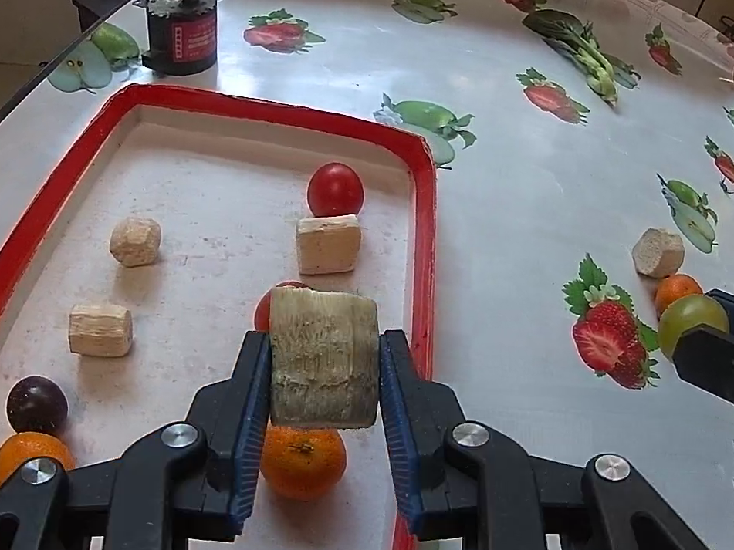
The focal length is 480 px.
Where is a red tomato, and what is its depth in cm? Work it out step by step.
Pixel: (336, 189)
Edge pixels: (306, 189), (363, 189)
Apparent size = 363 - 306 = 57 px
Physical size ≈ 3.1 cm
Depth = focal length × physical size / apparent size = 480 × 3.1 / 57 = 26.1 cm
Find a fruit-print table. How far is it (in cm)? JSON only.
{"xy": [540, 195], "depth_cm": 31.9}
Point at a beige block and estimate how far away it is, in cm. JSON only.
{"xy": [328, 243], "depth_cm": 23.3}
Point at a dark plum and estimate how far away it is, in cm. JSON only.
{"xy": [36, 405], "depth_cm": 16.0}
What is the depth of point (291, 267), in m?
0.250
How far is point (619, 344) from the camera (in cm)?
24.2
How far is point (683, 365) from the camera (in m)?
0.110
